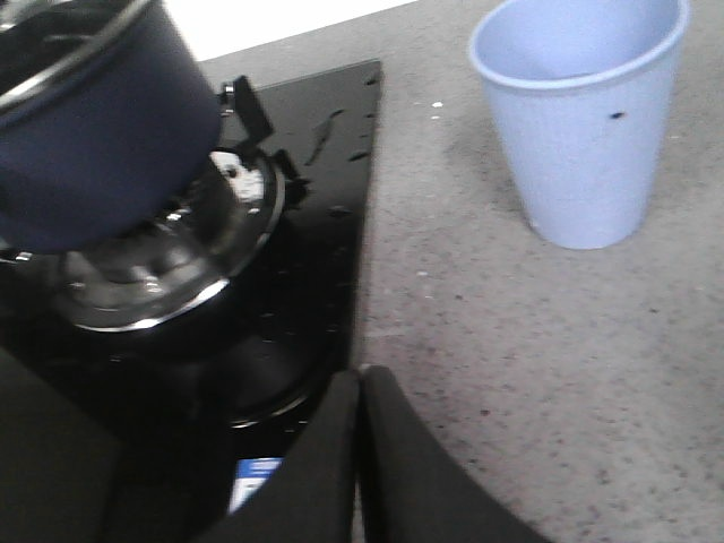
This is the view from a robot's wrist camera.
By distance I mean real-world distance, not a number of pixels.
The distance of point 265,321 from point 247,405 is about 2.0 in.
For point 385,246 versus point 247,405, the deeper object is point 385,246.
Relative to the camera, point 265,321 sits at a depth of 12.3 in.
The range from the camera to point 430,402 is 10.0 in.
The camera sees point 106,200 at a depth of 11.4 in.
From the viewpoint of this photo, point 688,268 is 10.1 in away.
